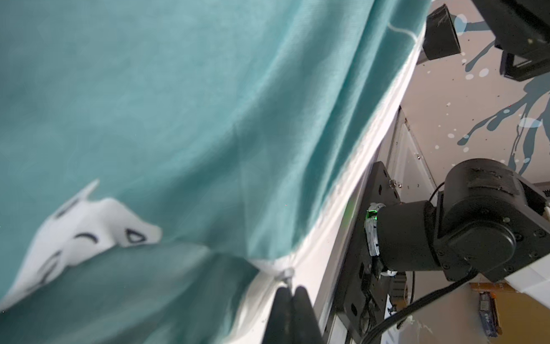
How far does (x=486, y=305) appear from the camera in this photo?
63.6 centimetres

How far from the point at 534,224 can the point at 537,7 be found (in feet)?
0.49

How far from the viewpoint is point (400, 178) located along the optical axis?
1.400 ft

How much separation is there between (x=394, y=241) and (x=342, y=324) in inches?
3.43

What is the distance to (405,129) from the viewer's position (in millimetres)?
523

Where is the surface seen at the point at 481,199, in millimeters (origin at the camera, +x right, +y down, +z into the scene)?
(162, 20, 214)

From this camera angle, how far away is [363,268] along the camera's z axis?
27.4 centimetres

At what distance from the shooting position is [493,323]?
0.62 m

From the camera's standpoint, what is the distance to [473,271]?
0.23m

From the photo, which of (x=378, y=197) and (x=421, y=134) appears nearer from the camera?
(x=378, y=197)

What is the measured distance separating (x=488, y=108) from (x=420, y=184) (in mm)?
171

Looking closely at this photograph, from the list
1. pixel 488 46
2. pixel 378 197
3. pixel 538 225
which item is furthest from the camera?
pixel 488 46

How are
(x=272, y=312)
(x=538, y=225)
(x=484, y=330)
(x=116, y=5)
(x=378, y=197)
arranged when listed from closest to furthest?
(x=116, y=5) → (x=272, y=312) → (x=538, y=225) → (x=378, y=197) → (x=484, y=330)

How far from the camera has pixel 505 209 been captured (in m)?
0.21

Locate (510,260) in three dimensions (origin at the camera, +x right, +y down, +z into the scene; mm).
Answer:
(185, 64, 218)

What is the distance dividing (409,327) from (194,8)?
1.277 feet

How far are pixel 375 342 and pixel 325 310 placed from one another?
66 millimetres

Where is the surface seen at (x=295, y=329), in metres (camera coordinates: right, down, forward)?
(0.006, 0.038, 0.077)

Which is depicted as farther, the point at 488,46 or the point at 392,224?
the point at 488,46

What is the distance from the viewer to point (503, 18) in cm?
13.4

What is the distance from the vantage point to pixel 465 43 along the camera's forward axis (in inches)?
16.70

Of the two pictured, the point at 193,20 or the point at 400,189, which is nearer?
the point at 193,20

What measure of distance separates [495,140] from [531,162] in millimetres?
73
